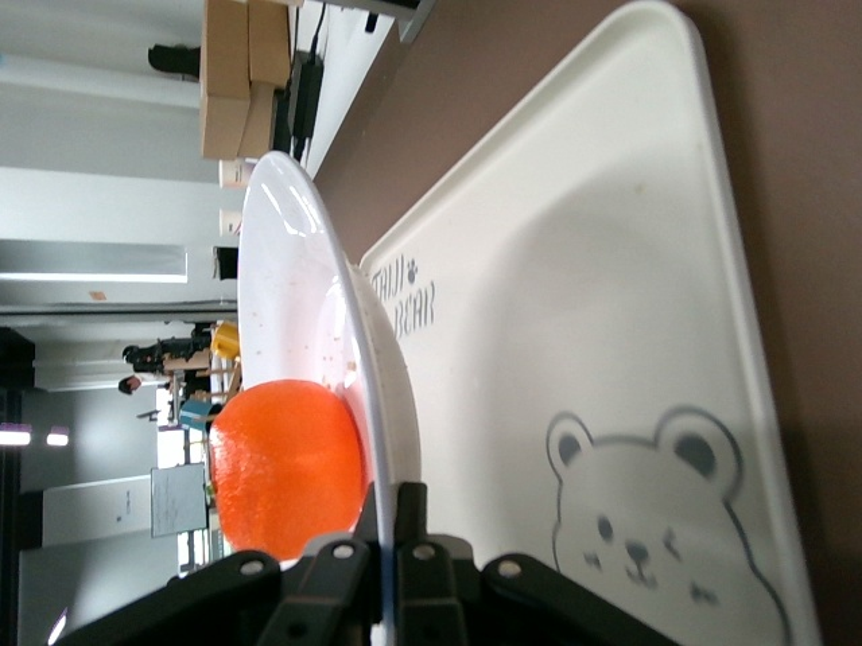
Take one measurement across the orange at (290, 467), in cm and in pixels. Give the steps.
Physical span ≈ 5.5 cm
Edge pixels: (214, 481), (361, 456)
Apparent span = √((361 - 214)² + (481 - 456)²) = 149 px
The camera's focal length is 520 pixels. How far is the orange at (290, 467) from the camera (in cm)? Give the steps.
Depth = focal length · physical span / apparent span = 520 · 5.5 / 149 = 19.2 cm
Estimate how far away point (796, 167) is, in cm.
15.4
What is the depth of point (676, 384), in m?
0.191
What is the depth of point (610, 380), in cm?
22.2
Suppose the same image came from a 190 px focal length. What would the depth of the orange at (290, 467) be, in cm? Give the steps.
Depth = focal length · physical span / apparent span = 190 · 5.5 / 149 = 7.0 cm
